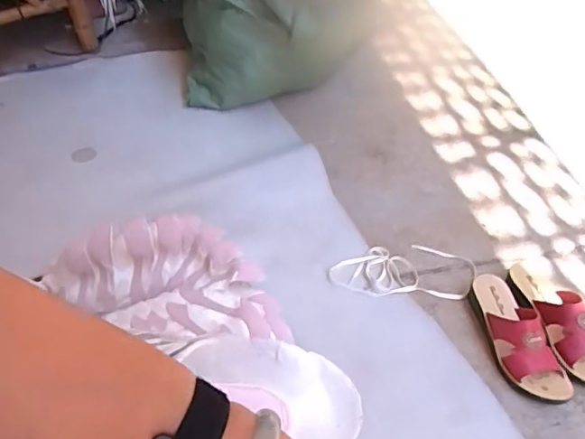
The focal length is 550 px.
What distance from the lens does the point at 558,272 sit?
1.004 m

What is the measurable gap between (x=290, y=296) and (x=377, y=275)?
156 millimetres

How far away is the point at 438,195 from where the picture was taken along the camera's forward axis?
1136 millimetres

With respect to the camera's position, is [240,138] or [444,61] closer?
[240,138]

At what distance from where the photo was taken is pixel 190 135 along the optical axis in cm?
118.5

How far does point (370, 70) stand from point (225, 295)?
729mm

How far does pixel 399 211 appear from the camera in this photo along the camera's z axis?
110.1 cm

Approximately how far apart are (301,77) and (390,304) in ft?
1.779

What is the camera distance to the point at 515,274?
95.1cm

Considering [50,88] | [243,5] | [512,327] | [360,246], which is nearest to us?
[512,327]

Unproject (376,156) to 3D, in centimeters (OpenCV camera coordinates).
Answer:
(18.5, -13.9, 121.9)

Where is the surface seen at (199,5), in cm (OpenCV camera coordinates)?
(-19.9, -45.4, 117.3)

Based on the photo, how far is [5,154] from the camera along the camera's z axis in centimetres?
114.6

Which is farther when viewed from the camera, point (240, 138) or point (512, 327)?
point (240, 138)

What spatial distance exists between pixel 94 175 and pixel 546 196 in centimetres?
93.1

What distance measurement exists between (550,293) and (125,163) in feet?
2.754

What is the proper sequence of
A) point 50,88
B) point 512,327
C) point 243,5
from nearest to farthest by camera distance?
point 512,327 → point 243,5 → point 50,88

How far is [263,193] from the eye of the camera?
3.429 feet

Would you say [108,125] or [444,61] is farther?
[444,61]

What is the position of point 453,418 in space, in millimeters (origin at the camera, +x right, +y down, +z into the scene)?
(233, 288, 797)

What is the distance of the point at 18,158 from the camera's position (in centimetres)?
113.3

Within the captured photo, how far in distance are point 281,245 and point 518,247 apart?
0.446 m

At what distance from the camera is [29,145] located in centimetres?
115.2
